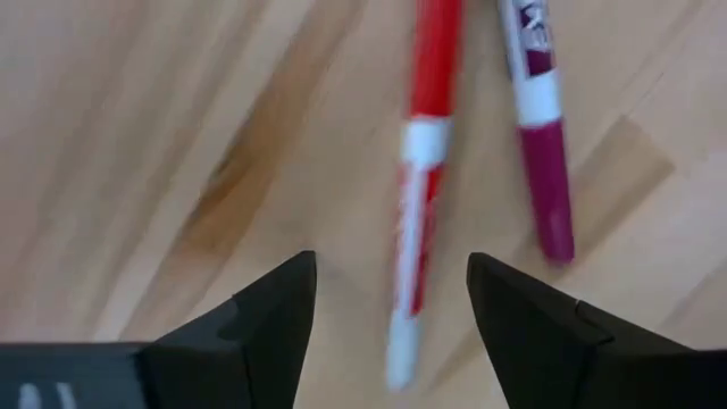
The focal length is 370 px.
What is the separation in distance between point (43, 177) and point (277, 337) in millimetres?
77

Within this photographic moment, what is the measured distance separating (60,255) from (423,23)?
0.115 m

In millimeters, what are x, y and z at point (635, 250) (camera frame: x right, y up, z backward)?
(98, -16, -133)

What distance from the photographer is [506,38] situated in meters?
0.098

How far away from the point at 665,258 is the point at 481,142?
0.092 metres

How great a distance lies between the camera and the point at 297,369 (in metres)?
0.087

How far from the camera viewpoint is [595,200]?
0.122 m

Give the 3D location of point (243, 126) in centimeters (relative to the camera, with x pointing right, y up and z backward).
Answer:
(-3.2, 2.1, -9.6)

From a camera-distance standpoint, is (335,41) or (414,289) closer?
(335,41)

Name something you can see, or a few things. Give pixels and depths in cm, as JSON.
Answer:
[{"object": "red-and-white marker", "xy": [420, 172], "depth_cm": 10.2}, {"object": "magenta-and-white marker", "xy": [537, 125], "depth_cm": 10.0}]

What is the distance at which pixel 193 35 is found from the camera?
3.44 inches

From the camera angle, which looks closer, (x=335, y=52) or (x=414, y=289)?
(x=335, y=52)

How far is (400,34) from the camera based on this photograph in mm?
95

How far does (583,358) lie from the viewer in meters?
0.061

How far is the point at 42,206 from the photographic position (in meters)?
0.095

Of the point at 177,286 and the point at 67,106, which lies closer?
the point at 67,106

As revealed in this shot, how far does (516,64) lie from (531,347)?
7.1 centimetres

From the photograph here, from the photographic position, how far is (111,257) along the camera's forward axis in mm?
103
